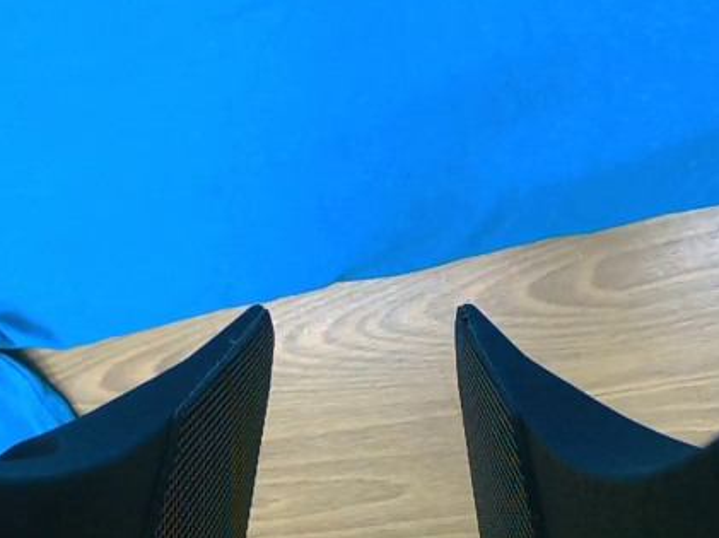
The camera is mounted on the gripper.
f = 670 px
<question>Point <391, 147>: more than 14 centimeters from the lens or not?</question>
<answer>yes</answer>
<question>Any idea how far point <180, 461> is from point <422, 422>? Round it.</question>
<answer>21 centimeters</answer>
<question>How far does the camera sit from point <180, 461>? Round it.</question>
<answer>9 centimeters</answer>
